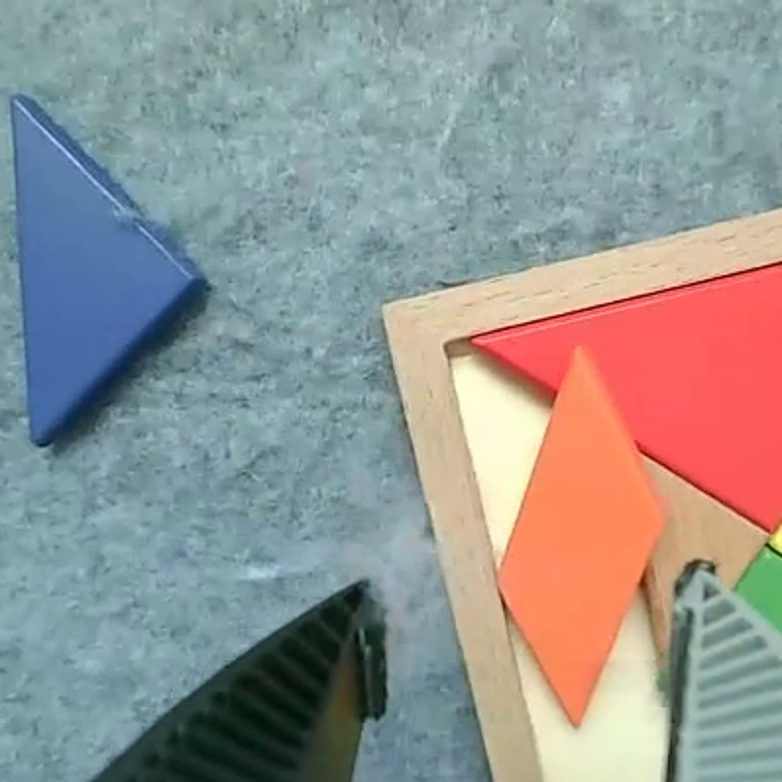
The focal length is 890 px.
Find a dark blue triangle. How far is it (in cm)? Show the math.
Location: (103, 276)
Edges: (21, 271), (188, 260)
Size in pixels = √((188 - 21)² + (271 - 260)²) = 167 px
True size ≈ 3.1 cm
Depth = focal length × true size / size in pixels = 890 × 3.1 / 167 = 16.5 cm
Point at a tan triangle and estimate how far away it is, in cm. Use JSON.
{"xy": [702, 529], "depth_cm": 16.6}
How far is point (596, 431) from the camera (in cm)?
16.4
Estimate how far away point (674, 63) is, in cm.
16.6
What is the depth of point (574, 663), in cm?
17.2
